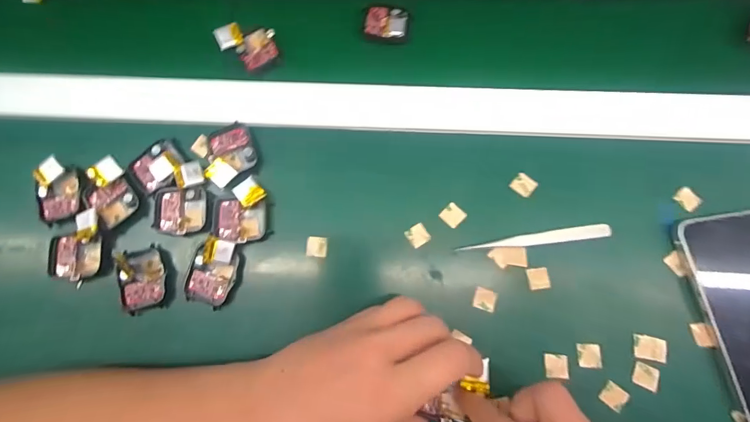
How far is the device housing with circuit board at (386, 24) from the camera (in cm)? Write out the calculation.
Endpoints: (362, 24), (409, 24)
Actual size: about 4.2 cm
Size in the image = 409 - 362 = 47 px
Focal length: about 390 px
Depth = focal length * actual size / size in the image = 390 * 4.2 / 47 = 34.9 cm
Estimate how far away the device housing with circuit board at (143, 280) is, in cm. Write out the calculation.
Endpoints: (137, 250), (148, 310)
Actual size: about 4.7 cm
Size in the image = sqrt((148 - 137)^2 + (310 - 250)^2) = 61 px
Depth = focal length * actual size / size in the image = 390 * 4.7 / 61 = 30.0 cm
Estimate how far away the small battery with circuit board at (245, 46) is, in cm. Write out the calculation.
Endpoints: (218, 46), (278, 46)
Actual size: about 5.4 cm
Size in the image = 278 - 218 = 60 px
Depth = focal length * actual size / size in the image = 390 * 5.4 / 60 = 35.1 cm
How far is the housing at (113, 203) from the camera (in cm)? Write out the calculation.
Endpoints: (90, 185), (116, 229)
Actual size: about 4.1 cm
Size in the image = sqrt((116 - 90)^2 + (229 - 185)^2) = 51 px
Depth = focal length * actual size / size in the image = 390 * 4.1 / 51 = 31.4 cm
